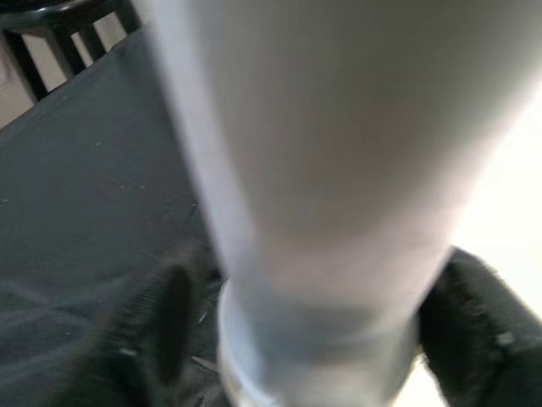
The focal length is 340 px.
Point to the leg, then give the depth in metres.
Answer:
[322,170], 0.045 metres

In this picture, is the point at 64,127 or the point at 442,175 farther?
the point at 64,127

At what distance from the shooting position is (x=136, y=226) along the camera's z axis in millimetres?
194

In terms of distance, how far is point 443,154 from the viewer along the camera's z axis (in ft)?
0.144

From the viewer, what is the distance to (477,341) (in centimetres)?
6.3

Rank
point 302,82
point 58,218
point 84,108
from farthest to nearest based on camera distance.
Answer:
point 84,108
point 58,218
point 302,82

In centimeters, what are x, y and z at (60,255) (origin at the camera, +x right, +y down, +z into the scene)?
(-11.4, 3.1, 18.4)

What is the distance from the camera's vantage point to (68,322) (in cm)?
15.6

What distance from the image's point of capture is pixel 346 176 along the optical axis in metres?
0.045

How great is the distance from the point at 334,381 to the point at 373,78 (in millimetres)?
58

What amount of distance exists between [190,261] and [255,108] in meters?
0.052

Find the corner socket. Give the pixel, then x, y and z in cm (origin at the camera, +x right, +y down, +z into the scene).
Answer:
(312, 374), at (0.8, 3.5, 6.7)

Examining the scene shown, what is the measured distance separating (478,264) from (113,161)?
0.232 meters

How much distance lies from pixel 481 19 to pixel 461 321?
5.5cm

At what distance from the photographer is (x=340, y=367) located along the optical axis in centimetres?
6.6

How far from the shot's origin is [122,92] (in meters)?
0.303

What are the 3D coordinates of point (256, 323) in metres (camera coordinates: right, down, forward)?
(-0.003, 0.024, 0.066)

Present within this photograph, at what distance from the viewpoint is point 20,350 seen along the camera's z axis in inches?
5.84

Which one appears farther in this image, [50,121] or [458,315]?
[50,121]
